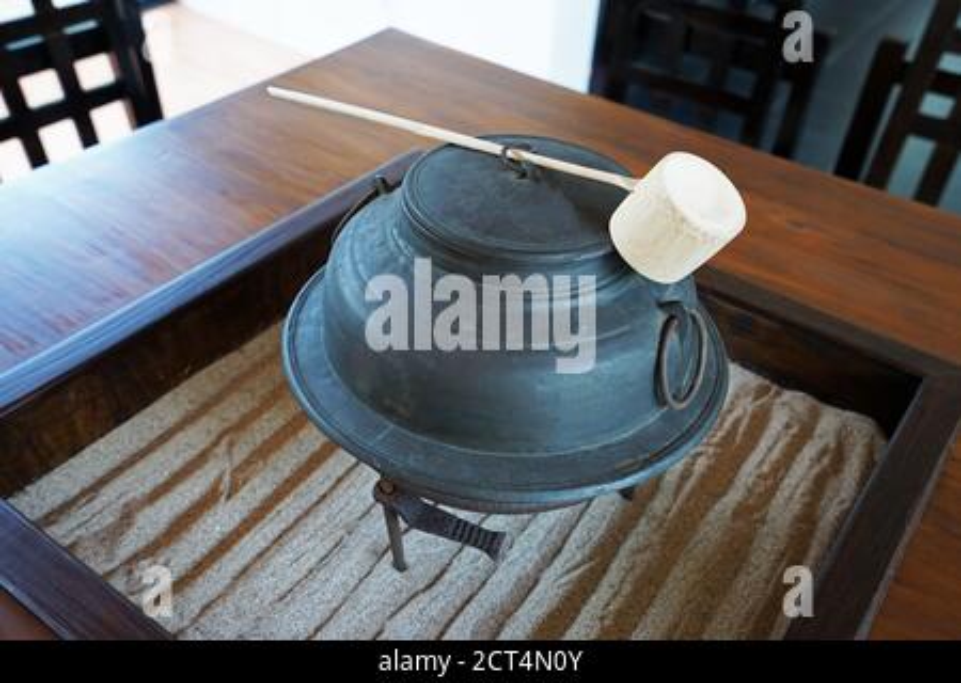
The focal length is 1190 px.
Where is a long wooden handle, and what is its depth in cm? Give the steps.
Location: (451, 137)
Opposite edges: (268, 90), (635, 184)
Span in the image = √((635 - 268)² + (184 - 90)²) = 379 px
Actual span ≈ 31.0 cm
Distance from the camera = focal length · actual span / span in the image = 1190 · 31.0 / 379 = 97.3 cm
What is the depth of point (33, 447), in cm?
108.6
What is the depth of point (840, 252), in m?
1.31
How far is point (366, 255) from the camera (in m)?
0.96
